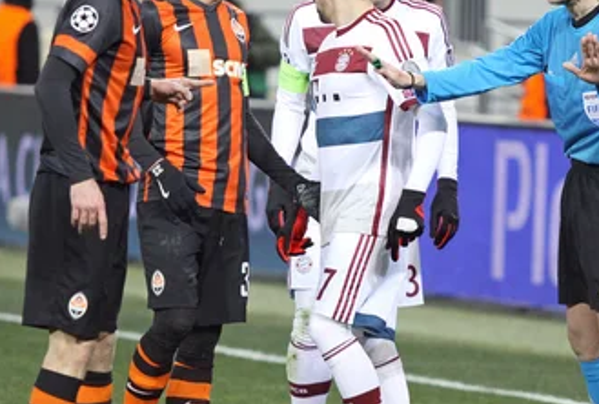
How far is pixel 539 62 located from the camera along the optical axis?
47.9 feet

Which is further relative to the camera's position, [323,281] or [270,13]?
[270,13]

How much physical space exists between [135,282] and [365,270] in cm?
1587

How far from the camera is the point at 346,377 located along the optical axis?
14291 millimetres

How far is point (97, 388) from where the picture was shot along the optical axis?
44.8 ft

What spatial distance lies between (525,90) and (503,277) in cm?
497

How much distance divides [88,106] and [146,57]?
877mm

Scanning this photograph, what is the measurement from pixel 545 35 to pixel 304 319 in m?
1.88

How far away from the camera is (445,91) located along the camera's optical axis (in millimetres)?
14217

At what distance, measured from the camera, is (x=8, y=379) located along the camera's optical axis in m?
21.0

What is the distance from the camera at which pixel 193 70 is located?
14671mm

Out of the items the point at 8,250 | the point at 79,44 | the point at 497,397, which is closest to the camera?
the point at 79,44

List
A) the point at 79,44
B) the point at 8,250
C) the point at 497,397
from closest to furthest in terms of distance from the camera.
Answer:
the point at 79,44
the point at 497,397
the point at 8,250

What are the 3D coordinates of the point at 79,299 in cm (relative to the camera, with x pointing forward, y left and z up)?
(1299, 70, -31)

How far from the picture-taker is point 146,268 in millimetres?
14595

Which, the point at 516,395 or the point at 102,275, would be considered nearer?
the point at 102,275

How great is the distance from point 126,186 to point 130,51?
0.49m

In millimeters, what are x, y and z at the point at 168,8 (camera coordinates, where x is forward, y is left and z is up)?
(14710, 472, 698)

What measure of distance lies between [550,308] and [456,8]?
8.15 m

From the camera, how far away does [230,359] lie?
76.7ft

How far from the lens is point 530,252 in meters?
27.3

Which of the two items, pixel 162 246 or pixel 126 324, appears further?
pixel 126 324

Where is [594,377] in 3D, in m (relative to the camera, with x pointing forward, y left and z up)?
(14.52, -1.05, -0.62)
